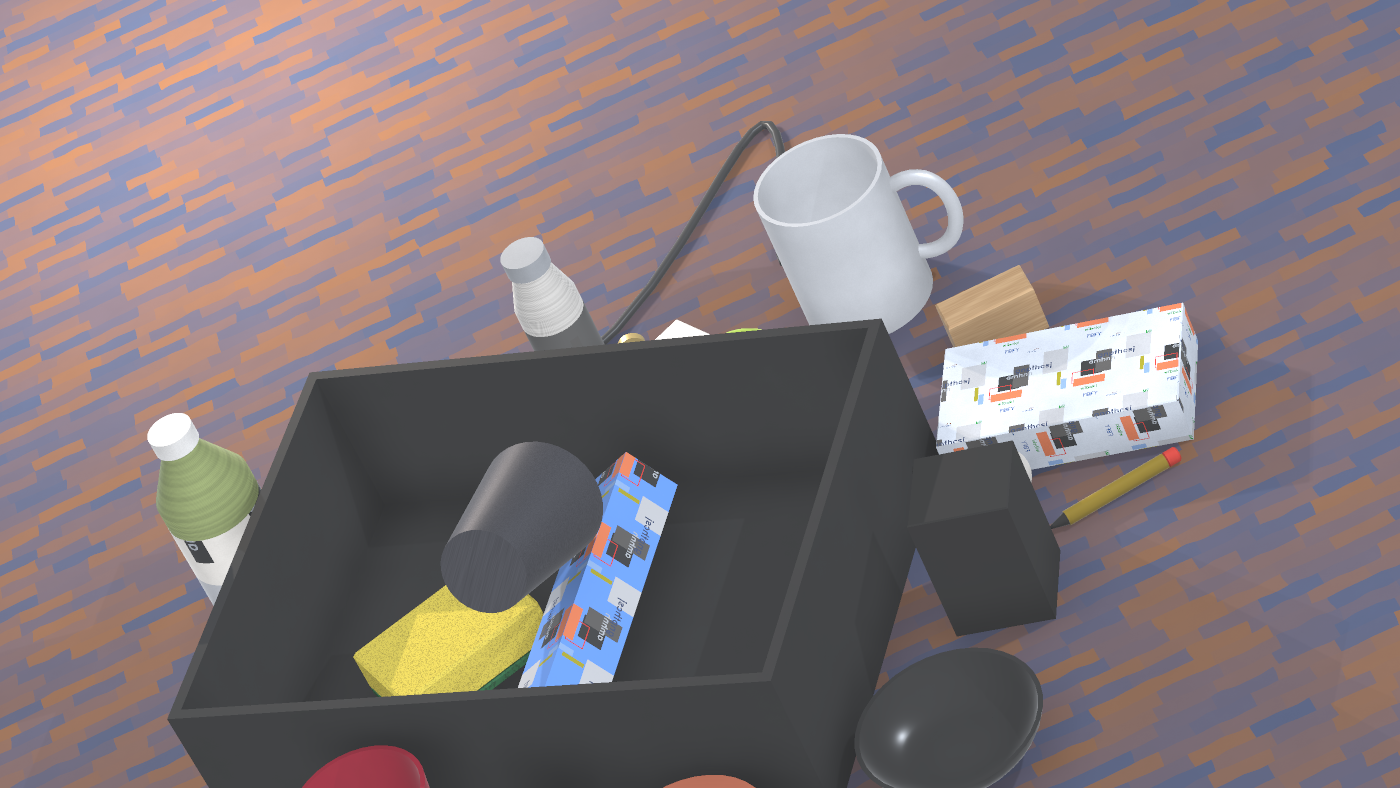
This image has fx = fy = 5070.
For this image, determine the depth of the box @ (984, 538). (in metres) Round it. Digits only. 3.0
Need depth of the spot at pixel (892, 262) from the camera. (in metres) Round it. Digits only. 3.3
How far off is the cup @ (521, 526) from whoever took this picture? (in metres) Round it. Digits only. 3.1
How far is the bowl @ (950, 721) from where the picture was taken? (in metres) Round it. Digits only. 3.0
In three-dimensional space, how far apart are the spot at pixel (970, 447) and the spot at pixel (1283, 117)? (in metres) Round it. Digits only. 0.3
